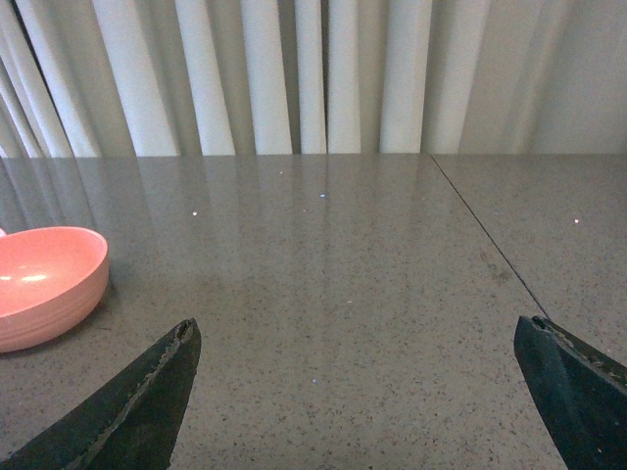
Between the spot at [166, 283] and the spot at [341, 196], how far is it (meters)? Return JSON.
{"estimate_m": 0.27}

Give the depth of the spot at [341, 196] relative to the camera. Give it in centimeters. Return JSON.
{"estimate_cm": 56}

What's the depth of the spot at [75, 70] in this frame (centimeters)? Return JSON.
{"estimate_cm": 66}

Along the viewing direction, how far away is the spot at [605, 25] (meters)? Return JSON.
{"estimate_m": 0.62}

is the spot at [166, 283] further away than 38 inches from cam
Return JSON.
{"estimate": false}

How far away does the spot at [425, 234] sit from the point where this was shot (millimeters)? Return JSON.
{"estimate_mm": 459}

